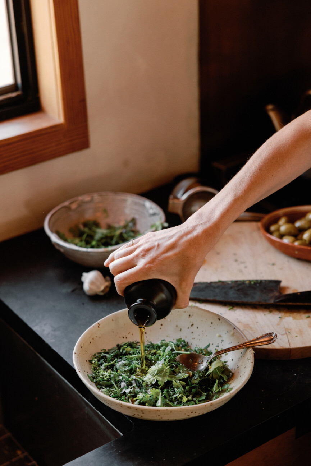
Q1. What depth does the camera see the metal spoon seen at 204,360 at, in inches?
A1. 40 in

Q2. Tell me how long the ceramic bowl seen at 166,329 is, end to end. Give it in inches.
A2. 10 in

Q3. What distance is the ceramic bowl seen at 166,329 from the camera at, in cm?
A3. 109 cm

